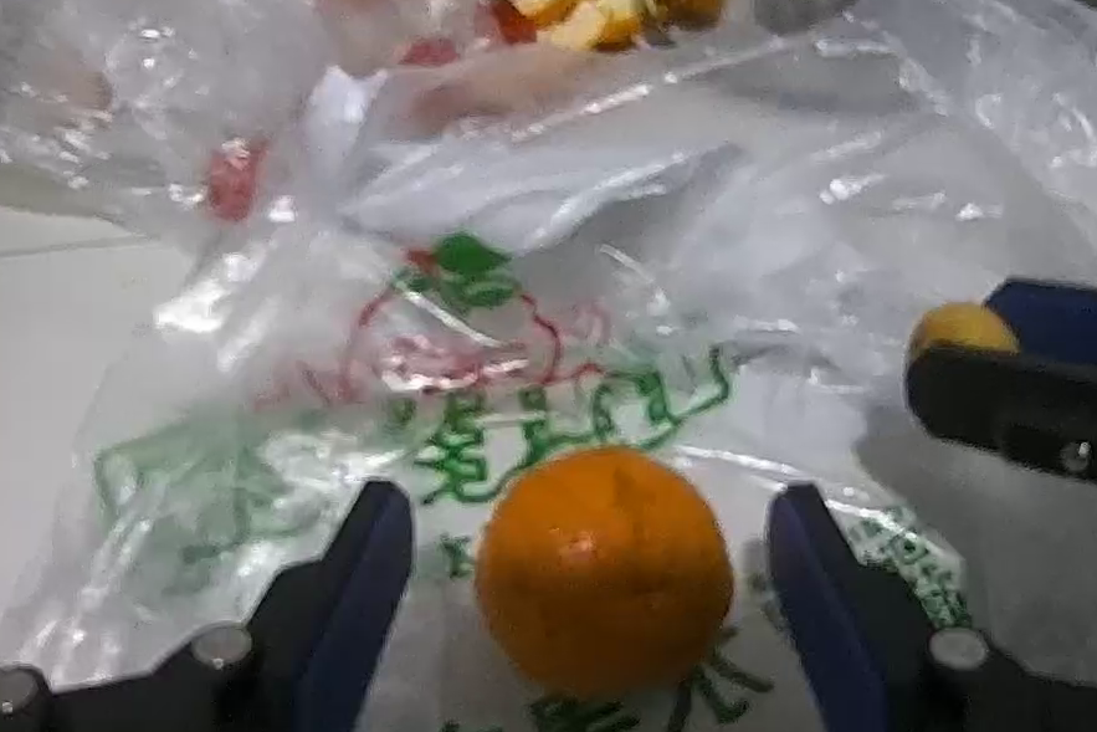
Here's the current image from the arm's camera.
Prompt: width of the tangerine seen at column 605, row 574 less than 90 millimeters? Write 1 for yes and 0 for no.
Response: 1

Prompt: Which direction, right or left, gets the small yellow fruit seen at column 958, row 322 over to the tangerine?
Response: left

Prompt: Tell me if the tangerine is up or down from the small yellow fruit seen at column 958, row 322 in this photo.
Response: down

